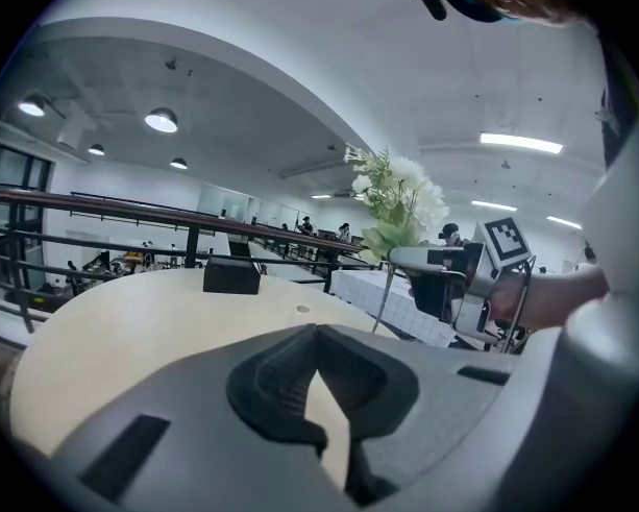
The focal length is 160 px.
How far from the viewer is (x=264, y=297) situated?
1.887 ft

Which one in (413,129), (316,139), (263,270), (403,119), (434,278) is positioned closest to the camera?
(434,278)

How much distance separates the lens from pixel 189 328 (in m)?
0.29

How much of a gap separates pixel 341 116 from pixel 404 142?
1874 mm

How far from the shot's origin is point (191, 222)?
703mm

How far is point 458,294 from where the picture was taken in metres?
0.18

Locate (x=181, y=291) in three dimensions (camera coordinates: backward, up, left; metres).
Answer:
(-0.420, -0.122, 0.458)

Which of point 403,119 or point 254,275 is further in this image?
point 403,119

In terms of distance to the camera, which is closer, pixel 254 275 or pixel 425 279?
pixel 425 279

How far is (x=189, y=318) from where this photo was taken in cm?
32.4

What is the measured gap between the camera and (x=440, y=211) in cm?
20.5

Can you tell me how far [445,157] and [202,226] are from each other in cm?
442.6

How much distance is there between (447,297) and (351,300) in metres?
1.18

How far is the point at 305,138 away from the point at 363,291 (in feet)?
12.55

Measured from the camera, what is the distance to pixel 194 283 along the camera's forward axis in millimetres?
499

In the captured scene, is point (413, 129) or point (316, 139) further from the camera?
point (316, 139)

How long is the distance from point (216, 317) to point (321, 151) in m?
4.62

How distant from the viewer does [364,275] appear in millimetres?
1419

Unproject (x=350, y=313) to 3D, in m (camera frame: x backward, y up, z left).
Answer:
(-0.627, -0.239, -0.130)

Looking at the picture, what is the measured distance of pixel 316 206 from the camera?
5961mm

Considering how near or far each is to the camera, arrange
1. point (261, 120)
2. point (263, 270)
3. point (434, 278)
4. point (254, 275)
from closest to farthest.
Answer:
point (434, 278)
point (254, 275)
point (261, 120)
point (263, 270)

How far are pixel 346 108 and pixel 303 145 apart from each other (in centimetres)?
296.0

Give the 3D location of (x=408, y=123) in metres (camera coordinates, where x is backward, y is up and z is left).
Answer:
(-2.129, 2.423, -1.636)
